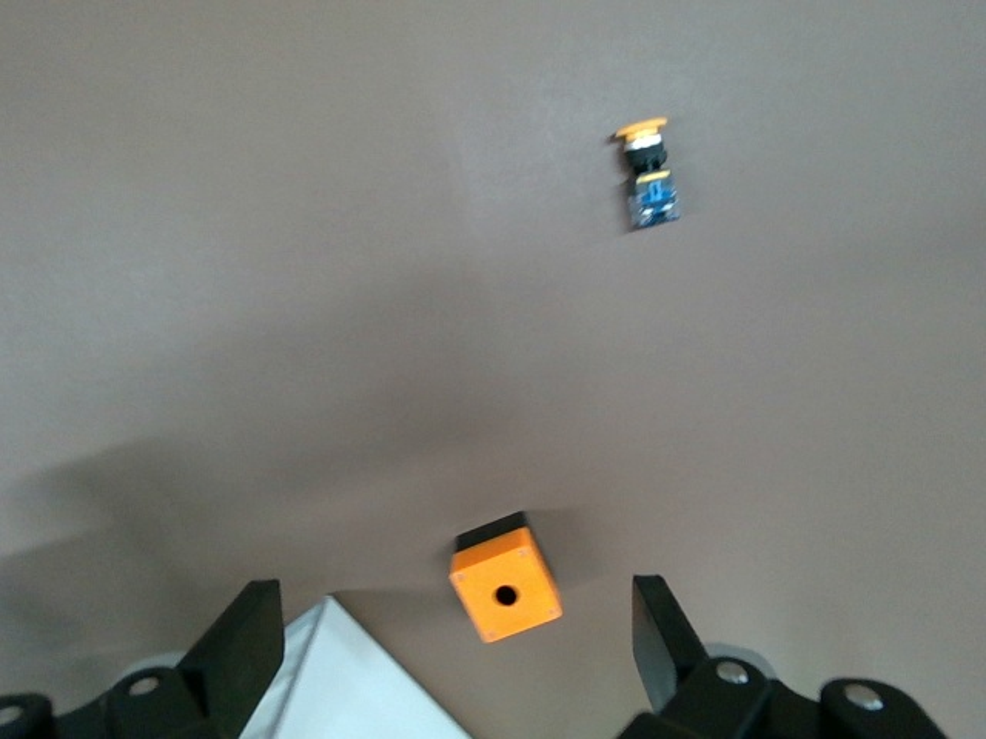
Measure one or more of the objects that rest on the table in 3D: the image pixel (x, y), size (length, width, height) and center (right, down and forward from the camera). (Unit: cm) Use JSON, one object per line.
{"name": "orange block", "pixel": [499, 576], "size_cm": [8.2, 8.0, 6.2], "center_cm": [1.3, 18.4, 54.4]}

